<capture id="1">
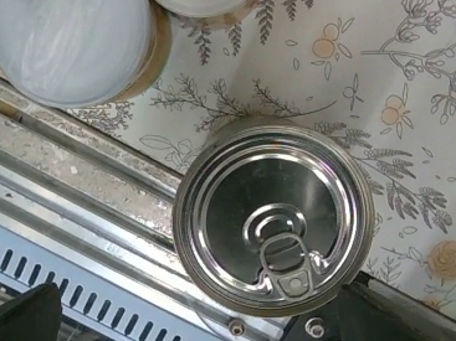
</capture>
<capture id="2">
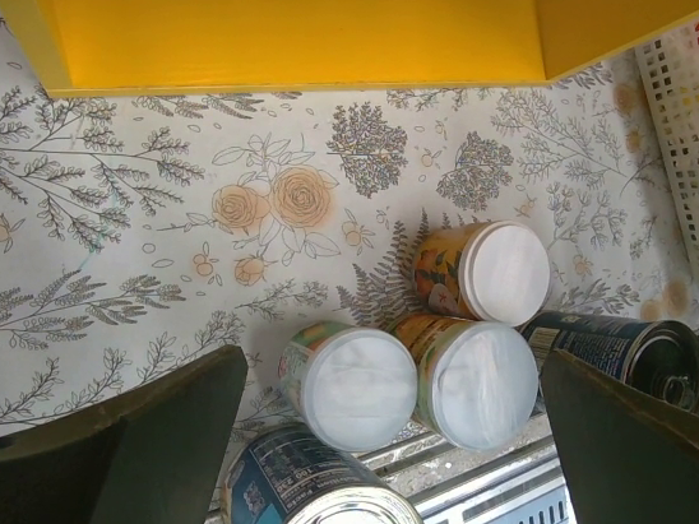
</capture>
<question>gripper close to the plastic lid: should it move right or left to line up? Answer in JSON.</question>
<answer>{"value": "right"}</answer>
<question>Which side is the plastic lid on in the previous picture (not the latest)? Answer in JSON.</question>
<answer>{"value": "left"}</answer>
